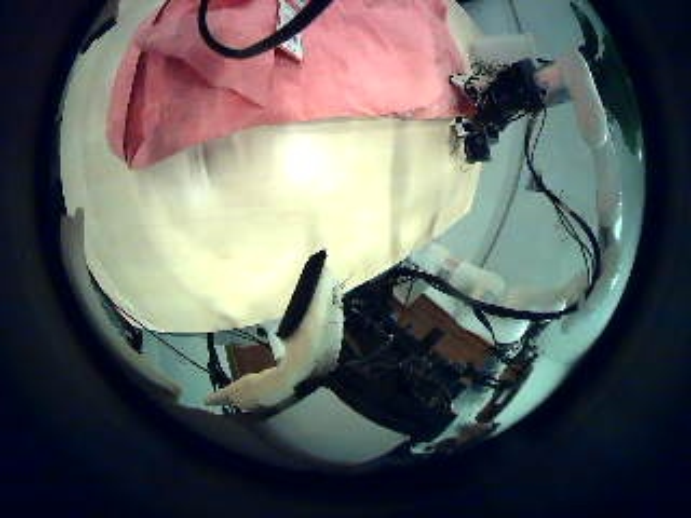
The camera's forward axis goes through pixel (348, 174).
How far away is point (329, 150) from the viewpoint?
0.208 meters

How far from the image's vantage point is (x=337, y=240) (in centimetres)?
25.8

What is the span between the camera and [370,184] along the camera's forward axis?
0.860ft

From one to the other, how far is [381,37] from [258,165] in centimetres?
22.5

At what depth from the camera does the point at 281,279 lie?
220mm

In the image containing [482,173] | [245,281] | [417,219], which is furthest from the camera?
[482,173]

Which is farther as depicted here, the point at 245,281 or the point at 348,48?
the point at 245,281

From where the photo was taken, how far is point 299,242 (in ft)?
0.723

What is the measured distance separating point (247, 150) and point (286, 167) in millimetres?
48

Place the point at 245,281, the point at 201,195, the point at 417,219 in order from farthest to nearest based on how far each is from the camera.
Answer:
the point at 417,219 → the point at 245,281 → the point at 201,195

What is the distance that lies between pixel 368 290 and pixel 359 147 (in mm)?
451

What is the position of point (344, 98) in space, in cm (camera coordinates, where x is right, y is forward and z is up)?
(-0.4, 17.6, 8.7)

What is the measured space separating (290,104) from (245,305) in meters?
0.314

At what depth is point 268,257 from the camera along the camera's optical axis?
20.1 cm

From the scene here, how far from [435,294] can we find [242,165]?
188.5 cm

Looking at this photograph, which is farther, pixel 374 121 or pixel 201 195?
pixel 374 121

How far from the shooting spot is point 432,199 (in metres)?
0.394

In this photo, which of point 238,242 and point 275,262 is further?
point 275,262

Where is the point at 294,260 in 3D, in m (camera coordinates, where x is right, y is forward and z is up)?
(-0.081, 0.224, -0.130)

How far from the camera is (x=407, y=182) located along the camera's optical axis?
313mm

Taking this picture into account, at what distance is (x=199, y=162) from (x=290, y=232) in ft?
0.462

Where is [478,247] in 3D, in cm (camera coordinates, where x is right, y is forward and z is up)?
(100.3, 97.3, -55.7)

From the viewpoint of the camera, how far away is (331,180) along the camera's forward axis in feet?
0.728
